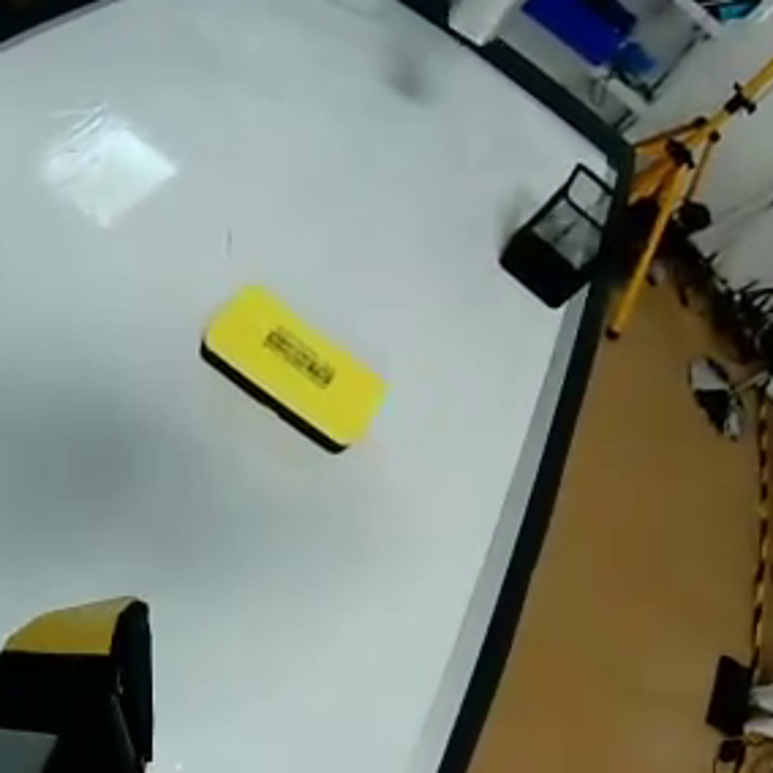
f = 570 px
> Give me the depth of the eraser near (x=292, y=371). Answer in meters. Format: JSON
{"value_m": 0.315}
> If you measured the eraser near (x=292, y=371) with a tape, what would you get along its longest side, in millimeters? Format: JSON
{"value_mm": 112}
